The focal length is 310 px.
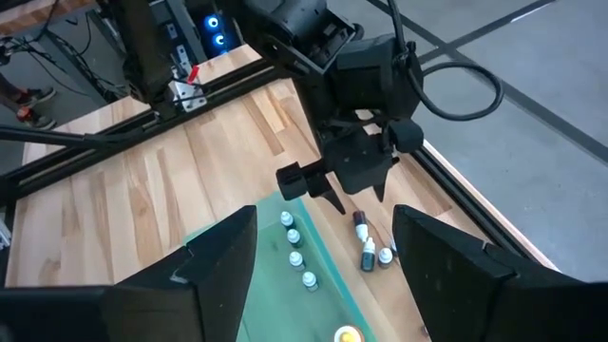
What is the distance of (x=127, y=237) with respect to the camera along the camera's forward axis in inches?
21.44

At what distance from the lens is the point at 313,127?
1.160 ft

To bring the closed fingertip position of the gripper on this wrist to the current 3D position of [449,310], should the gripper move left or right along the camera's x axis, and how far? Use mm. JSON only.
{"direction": "right", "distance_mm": 26}

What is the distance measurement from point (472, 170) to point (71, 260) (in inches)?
60.17

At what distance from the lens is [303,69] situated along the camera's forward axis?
11.44 inches

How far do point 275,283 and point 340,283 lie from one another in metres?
0.10

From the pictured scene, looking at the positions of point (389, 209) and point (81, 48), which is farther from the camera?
point (81, 48)

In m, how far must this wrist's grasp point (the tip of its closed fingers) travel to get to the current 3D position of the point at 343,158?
0.23

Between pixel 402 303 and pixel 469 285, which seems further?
pixel 402 303

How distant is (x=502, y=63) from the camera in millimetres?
1811

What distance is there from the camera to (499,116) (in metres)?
1.60

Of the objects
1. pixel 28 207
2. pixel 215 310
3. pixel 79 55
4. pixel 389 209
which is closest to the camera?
pixel 215 310

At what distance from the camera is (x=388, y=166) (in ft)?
1.10

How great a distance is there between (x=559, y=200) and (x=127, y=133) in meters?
1.62

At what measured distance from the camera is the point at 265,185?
1.823ft

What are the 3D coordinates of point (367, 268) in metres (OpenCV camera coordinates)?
(0.090, 0.138, 0.427)

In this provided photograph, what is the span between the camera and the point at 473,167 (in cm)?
146.2

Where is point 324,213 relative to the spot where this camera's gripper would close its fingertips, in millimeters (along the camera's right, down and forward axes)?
(26, 54, 395)

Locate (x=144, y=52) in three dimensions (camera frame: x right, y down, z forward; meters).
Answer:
(-0.264, -0.195, 0.515)

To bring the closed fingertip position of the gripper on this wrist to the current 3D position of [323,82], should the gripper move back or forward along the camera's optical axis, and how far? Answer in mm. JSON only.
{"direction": "forward", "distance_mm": 187}

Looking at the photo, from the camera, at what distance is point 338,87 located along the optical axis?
301 mm

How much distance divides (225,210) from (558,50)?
2.19 m

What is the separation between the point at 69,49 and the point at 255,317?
164.3 cm

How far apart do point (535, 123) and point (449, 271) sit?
1.87 m

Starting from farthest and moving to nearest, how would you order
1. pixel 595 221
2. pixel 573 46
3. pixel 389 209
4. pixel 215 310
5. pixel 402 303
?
pixel 573 46 > pixel 595 221 > pixel 389 209 > pixel 402 303 > pixel 215 310

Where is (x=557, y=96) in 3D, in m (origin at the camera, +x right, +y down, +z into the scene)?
(1.344, -0.380, 1.609)

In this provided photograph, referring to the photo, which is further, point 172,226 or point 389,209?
point 172,226
